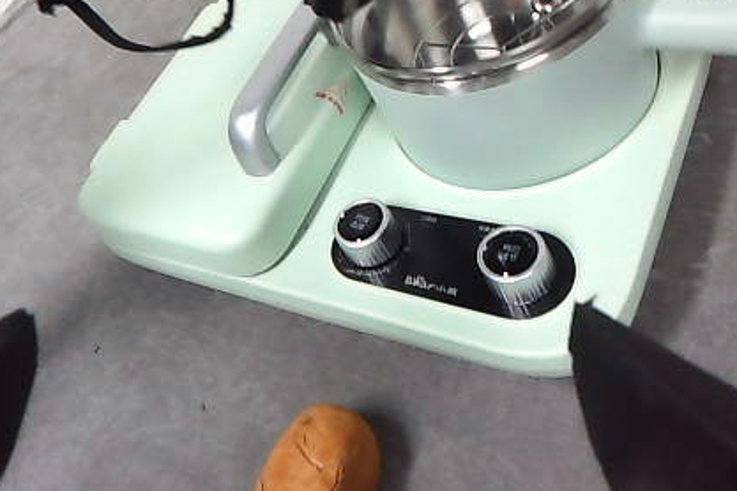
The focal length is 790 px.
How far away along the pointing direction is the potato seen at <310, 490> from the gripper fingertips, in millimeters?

186 mm.

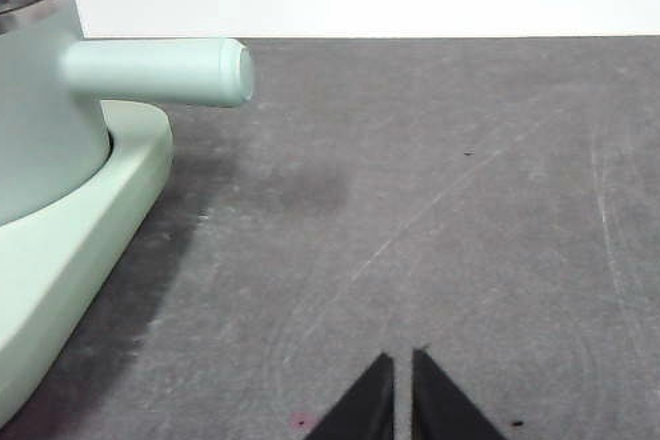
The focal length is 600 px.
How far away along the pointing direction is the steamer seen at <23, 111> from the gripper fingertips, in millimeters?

157 mm.

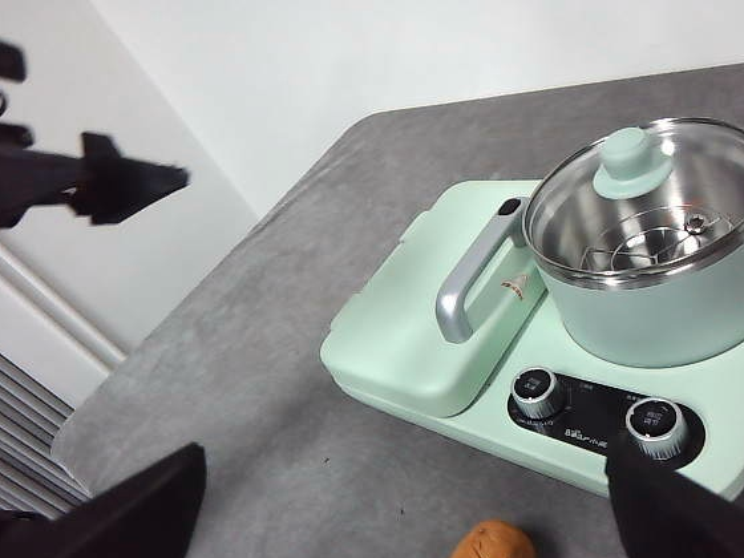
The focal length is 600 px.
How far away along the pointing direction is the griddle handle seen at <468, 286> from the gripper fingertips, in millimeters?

330 mm.

